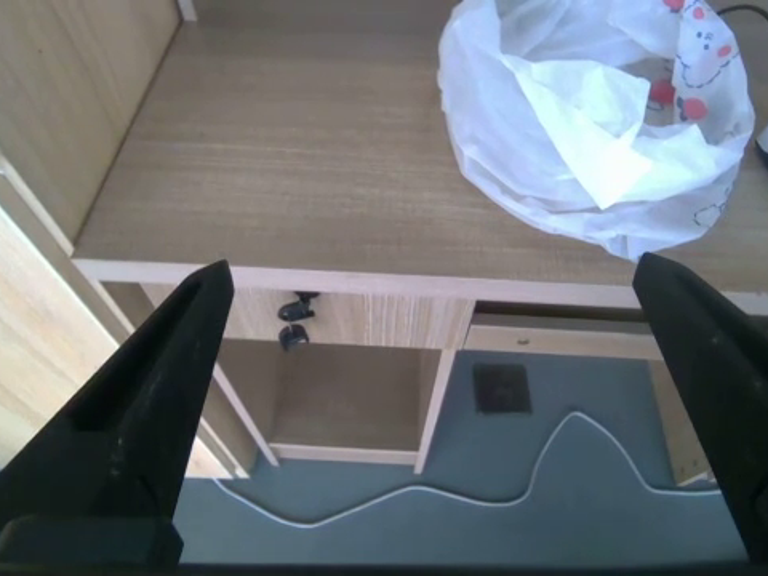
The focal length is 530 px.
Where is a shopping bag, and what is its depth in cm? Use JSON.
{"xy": [592, 130], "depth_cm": 34.8}
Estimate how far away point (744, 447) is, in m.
0.086
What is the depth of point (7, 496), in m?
0.068
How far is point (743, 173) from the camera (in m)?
0.463
